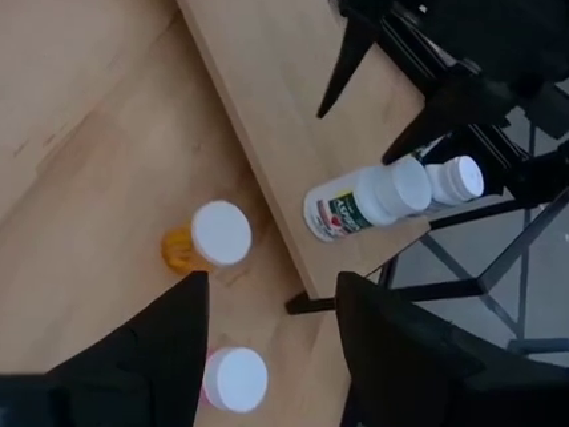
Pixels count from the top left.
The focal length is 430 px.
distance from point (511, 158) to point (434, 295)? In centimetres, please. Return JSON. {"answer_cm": 55.5}
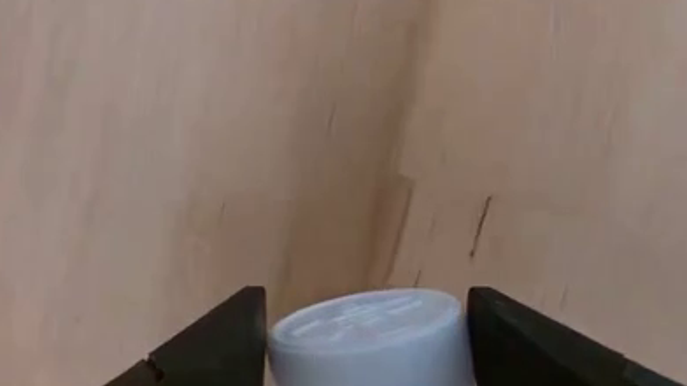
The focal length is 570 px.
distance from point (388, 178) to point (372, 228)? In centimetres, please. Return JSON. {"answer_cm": 1.2}
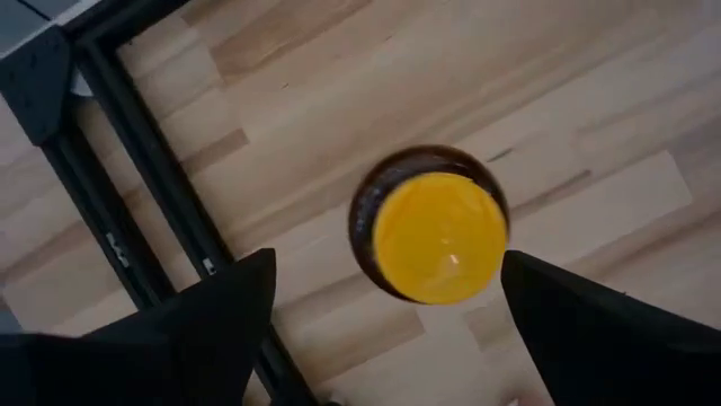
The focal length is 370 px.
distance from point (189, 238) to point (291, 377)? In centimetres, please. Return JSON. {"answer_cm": 12.2}
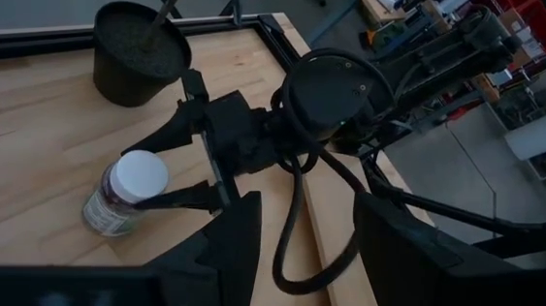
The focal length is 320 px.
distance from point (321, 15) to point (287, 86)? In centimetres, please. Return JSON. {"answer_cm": 347.4}
